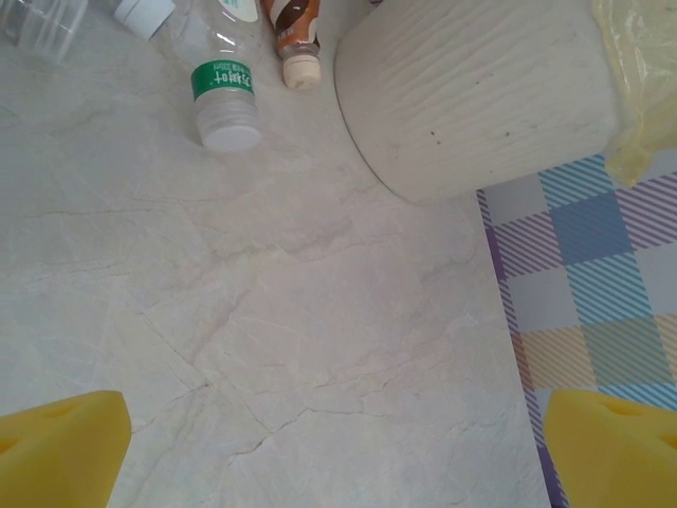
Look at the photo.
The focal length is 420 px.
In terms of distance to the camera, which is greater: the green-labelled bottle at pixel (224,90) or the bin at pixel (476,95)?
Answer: Probably the bin.
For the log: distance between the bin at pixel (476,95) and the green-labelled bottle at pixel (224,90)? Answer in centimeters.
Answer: Just about 20.2 cm.
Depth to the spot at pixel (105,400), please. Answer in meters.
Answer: Approximately 0.085 m.
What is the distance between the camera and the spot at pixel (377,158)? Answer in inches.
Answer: The depth is 16.6 in.
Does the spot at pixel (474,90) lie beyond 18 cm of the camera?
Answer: yes
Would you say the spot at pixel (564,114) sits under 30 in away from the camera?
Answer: yes
